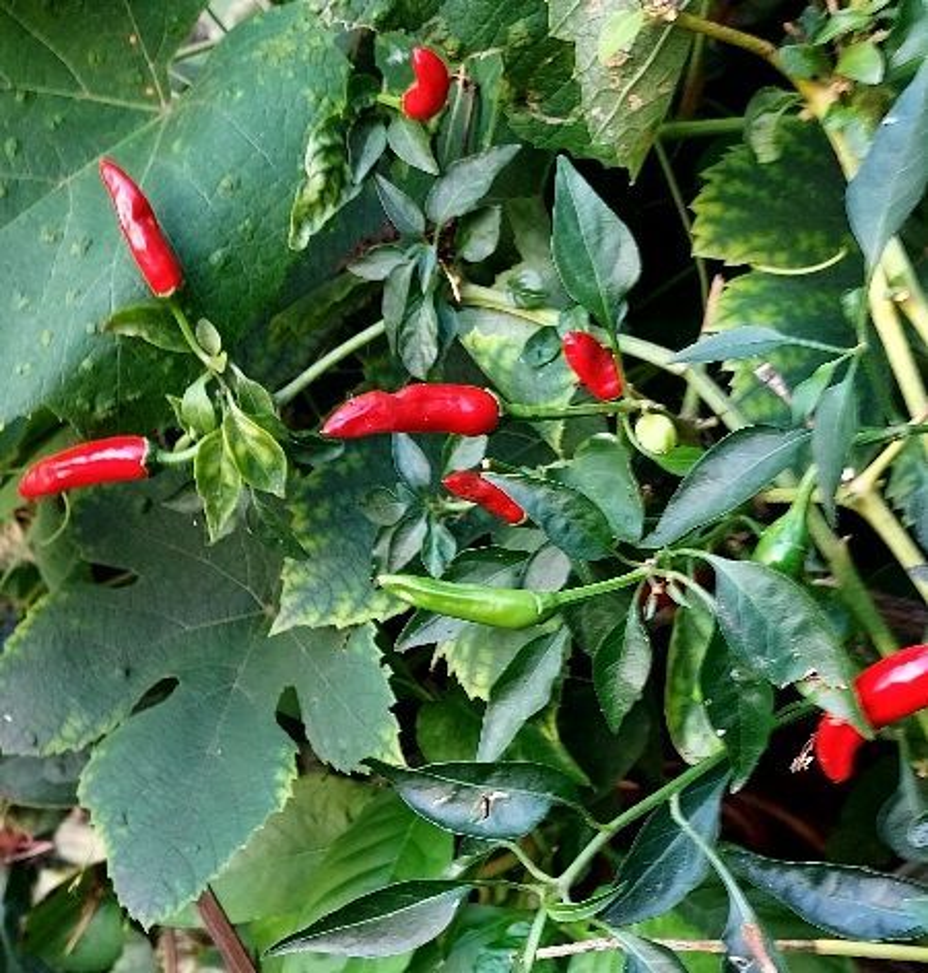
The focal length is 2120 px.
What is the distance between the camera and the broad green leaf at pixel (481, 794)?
Roughly 58.6 centimeters.
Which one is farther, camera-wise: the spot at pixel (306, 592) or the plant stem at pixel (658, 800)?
The spot at pixel (306, 592).
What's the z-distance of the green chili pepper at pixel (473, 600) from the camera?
Roughly 54.0 centimeters.
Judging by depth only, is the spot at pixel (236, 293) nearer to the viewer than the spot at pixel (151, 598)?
Yes.
